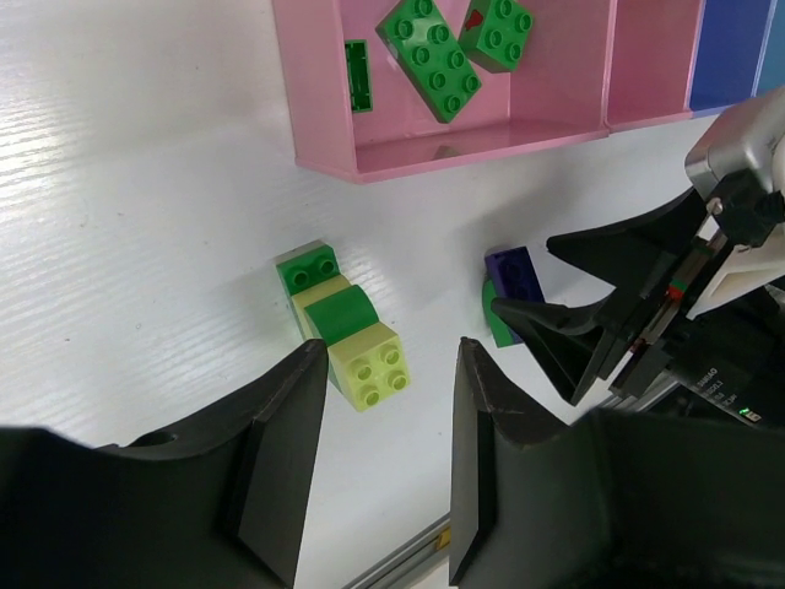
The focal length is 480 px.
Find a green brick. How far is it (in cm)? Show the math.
Location: (415, 33)
Opposite edges: (406, 74), (456, 40)
Apparent size = sqrt((456 - 406)^2 + (74 - 40)^2) = 60 px
True size ≈ 3.4 cm
Distance from the camera = focal length * true size / apparent size = 480 * 3.4 / 60 = 27.2 cm
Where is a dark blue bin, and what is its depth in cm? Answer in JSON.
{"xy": [734, 30], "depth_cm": 31.4}
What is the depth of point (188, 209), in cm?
23.1
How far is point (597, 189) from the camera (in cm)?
37.3
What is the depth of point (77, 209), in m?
0.208
